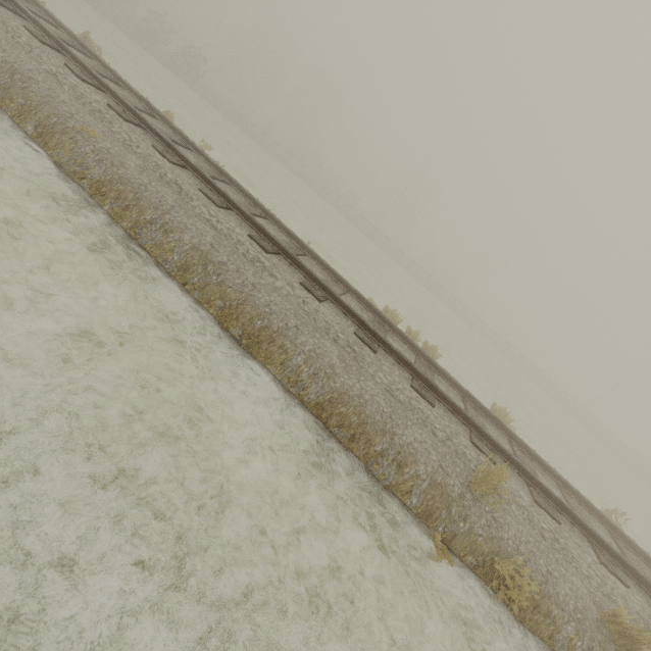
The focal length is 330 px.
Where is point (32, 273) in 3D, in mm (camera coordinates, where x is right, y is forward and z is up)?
(-3677, 4094, 647)

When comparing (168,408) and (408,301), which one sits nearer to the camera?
(168,408)

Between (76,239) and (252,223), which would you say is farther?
(252,223)

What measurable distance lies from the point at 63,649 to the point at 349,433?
3292 mm

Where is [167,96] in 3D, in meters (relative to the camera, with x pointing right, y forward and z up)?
(-9.99, 20.69, 14.52)

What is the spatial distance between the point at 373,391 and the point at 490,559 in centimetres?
266

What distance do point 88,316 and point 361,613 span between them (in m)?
4.75

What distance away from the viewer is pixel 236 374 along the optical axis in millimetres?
4653

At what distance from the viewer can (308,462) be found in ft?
14.5

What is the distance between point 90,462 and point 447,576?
14.6 feet

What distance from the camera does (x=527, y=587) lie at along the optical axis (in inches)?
152

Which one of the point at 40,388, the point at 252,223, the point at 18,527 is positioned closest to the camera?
the point at 18,527

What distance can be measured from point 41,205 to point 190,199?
220 cm

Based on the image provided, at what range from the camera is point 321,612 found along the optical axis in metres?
3.29

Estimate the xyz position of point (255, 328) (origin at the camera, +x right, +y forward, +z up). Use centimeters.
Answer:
(-105, 490, -4)

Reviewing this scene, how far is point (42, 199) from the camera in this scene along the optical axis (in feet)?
16.5

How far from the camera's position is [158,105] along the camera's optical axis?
17.0m

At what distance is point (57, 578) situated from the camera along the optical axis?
7.53ft

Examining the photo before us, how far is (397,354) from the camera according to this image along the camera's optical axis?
6387 millimetres

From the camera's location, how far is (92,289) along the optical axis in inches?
180

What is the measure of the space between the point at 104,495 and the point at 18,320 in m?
2.17

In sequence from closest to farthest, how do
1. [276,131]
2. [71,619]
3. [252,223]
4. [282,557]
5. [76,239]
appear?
[71,619], [282,557], [76,239], [252,223], [276,131]
